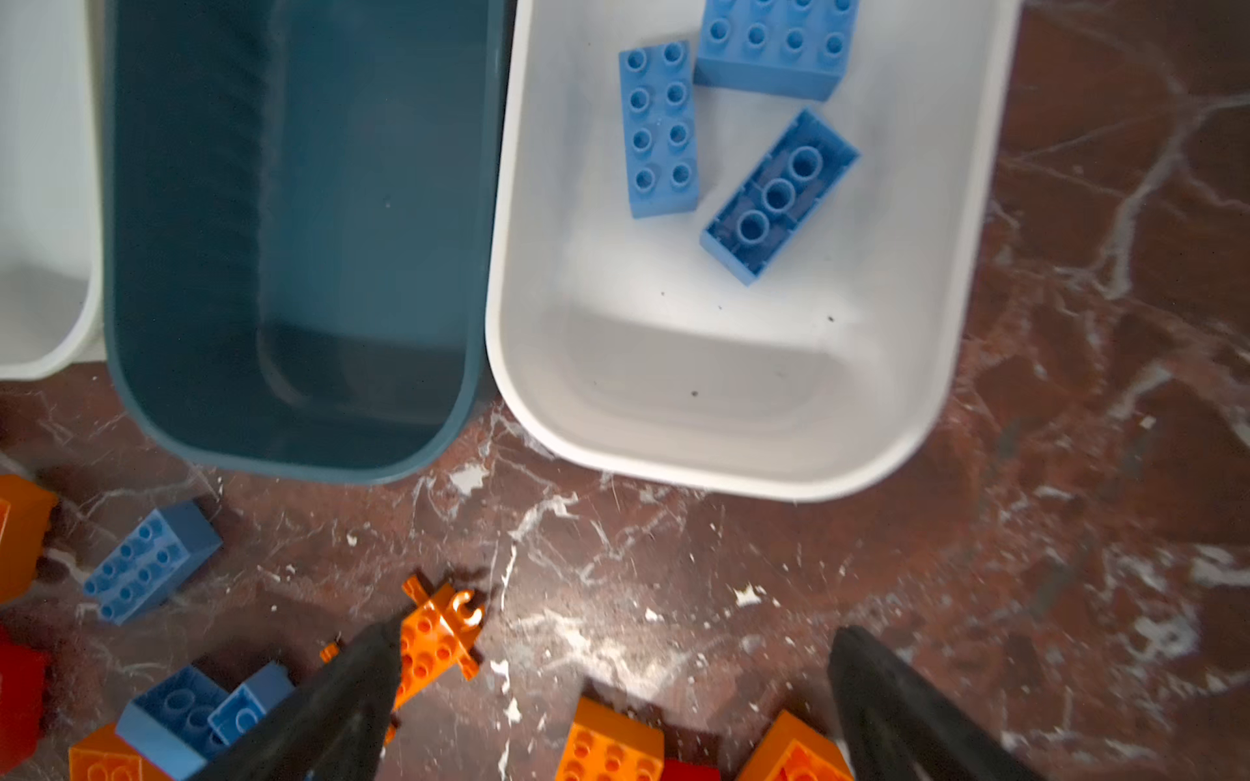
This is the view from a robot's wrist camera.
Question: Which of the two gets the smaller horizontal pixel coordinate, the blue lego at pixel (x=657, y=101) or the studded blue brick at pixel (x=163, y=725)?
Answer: the studded blue brick

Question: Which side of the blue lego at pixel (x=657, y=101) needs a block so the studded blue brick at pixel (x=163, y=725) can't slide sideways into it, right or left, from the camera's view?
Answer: left

